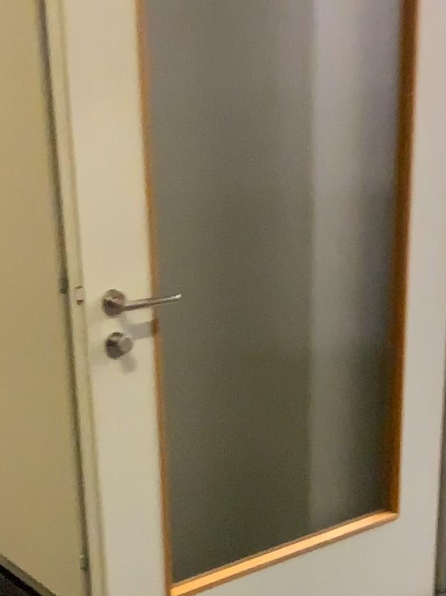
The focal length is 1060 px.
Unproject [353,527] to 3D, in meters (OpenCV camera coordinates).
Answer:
(0.33, 0.57, 2.59)

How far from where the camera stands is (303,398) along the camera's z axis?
2.61 m

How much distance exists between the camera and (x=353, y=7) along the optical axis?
8.01 feet

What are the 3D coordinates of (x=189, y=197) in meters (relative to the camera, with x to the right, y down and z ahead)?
(-0.08, -0.24, 2.58)

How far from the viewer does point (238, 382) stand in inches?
104

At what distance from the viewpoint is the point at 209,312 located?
8.62ft

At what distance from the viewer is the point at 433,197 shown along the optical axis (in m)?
2.53

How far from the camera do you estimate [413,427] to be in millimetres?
2669

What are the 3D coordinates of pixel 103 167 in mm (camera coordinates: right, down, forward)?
(-221, -240, 2020)

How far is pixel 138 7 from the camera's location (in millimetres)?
1978

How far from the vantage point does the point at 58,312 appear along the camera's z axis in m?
2.38

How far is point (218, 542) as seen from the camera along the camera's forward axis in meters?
2.74
